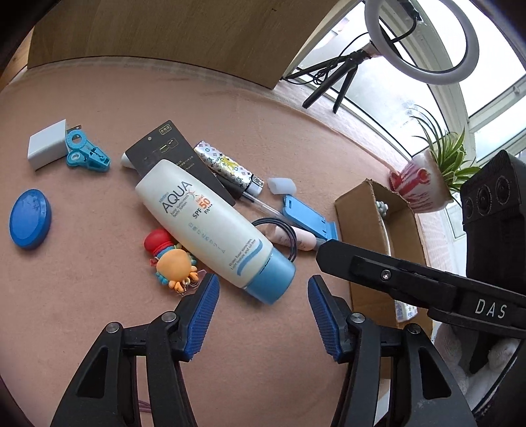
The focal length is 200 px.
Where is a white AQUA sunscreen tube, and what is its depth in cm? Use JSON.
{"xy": [205, 224], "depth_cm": 13.9}
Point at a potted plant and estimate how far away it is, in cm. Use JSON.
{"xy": [435, 187], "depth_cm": 34.0}
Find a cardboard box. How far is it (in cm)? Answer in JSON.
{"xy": [358, 217], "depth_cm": 23.4}
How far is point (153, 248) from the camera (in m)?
0.13
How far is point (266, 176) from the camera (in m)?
0.23
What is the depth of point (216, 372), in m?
0.13
